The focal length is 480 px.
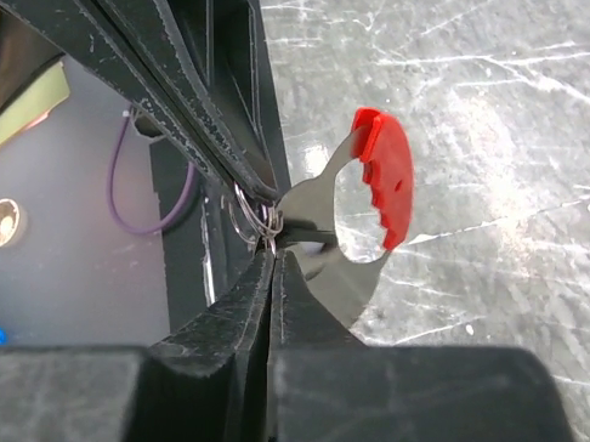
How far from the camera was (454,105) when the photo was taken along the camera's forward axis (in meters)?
0.459

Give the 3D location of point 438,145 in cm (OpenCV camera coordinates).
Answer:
(13.7, -7.3, 45.4)

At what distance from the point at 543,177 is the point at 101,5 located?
397mm

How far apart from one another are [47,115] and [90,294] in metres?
0.275

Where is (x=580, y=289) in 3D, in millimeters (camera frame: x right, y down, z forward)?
(229, 55, 384)

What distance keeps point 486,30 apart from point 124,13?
0.438 metres

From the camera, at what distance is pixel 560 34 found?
44.0 centimetres

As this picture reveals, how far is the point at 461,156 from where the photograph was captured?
0.444 metres

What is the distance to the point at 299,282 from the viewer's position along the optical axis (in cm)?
11.4

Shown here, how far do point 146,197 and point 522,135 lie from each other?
0.404 m

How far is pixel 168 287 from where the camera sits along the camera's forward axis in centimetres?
51.5

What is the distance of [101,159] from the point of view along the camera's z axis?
0.597 metres

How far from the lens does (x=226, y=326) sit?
8.8cm

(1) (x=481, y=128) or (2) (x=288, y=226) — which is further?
(1) (x=481, y=128)

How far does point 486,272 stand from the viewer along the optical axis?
1.351 feet

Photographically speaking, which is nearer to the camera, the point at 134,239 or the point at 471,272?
the point at 471,272

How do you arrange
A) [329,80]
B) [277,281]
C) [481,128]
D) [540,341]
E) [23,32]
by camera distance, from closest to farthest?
[277,281] → [540,341] → [481,128] → [329,80] → [23,32]

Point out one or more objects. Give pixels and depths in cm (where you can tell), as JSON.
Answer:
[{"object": "keys", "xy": [385, 177], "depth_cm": 18.3}, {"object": "keyring", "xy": [249, 217]}]
